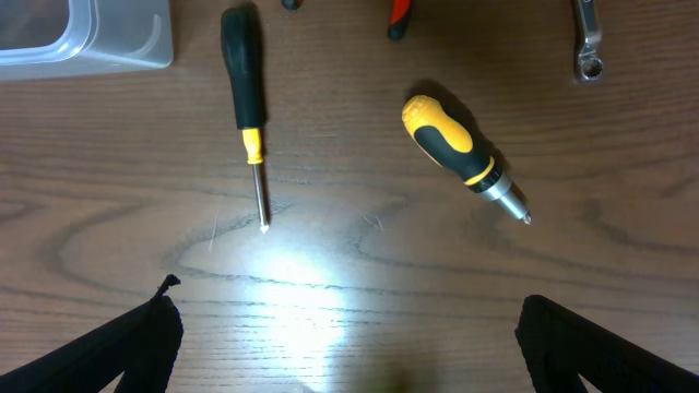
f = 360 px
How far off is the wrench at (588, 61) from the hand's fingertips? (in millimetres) 238 mm
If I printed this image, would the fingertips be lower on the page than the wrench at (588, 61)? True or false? True
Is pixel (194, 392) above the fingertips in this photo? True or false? False
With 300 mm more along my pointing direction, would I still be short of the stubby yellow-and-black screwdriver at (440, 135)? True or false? False
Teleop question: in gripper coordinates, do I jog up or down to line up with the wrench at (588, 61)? Up
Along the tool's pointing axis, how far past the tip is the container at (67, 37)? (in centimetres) 9.1 cm
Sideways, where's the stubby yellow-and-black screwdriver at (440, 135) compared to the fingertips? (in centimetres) 5.7 cm right
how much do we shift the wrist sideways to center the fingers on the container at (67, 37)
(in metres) 0.119 m left
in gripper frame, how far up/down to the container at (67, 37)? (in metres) 0.070 m up
